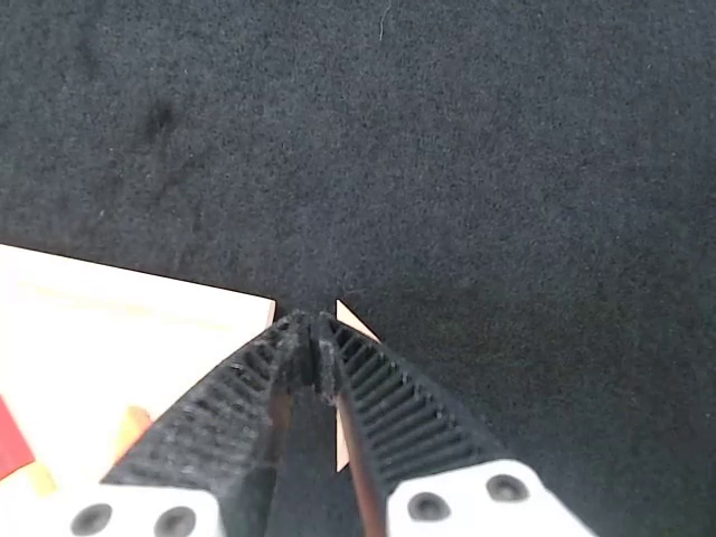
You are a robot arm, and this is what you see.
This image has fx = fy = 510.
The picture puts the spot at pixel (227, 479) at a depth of 78 mm.
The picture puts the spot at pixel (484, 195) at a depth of 158 mm.
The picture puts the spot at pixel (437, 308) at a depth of 154 mm.
